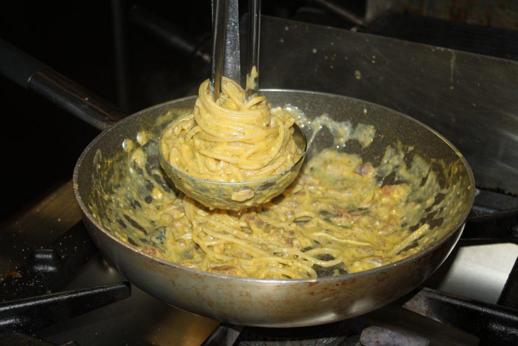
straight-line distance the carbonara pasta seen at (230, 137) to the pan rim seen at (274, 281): 14.1 centimetres
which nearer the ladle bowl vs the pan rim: The pan rim
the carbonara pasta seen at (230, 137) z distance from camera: 57.9 centimetres
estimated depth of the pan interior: 68.3 centimetres
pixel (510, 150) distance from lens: 70.1 centimetres
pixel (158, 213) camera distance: 65.0 centimetres
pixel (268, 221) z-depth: 63.8 centimetres
